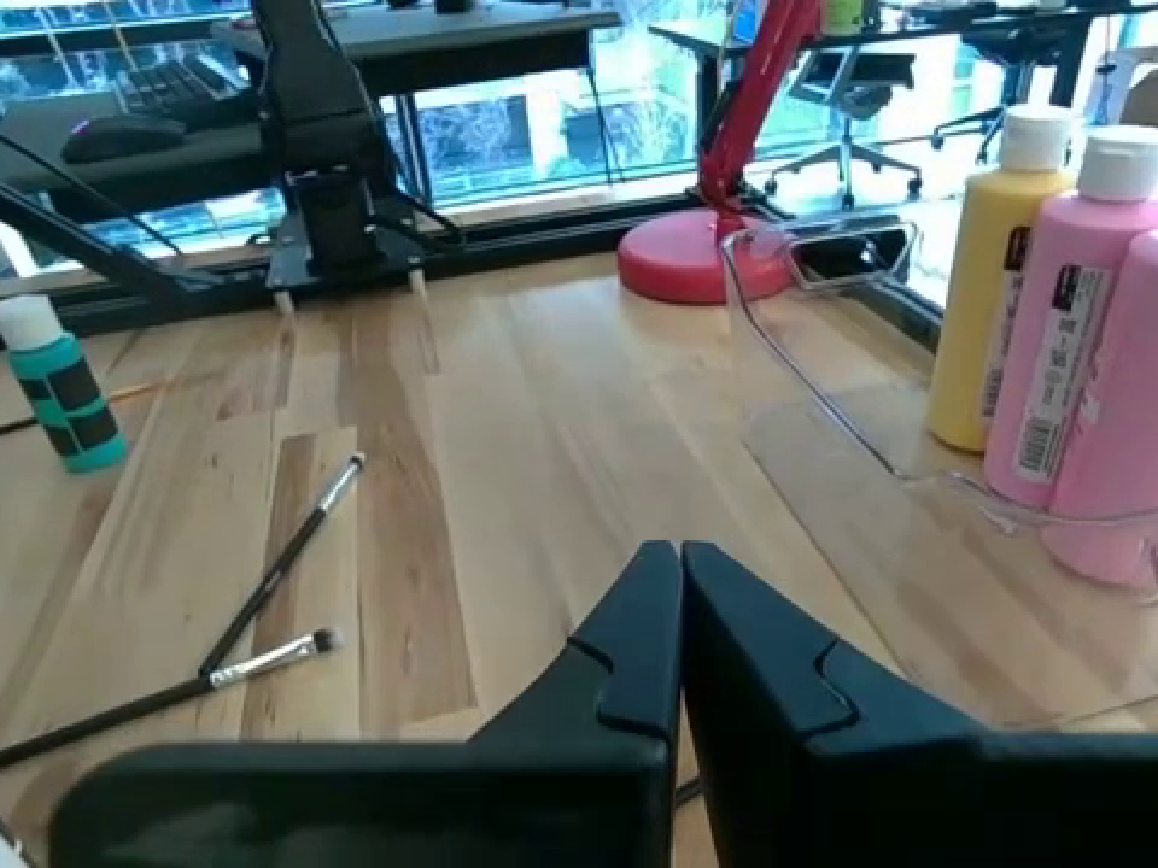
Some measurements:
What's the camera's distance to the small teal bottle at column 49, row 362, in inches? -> 16.4 inches.
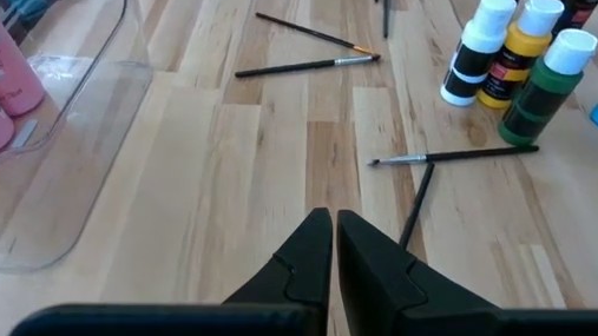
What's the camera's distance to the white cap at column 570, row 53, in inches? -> 10.5 inches.
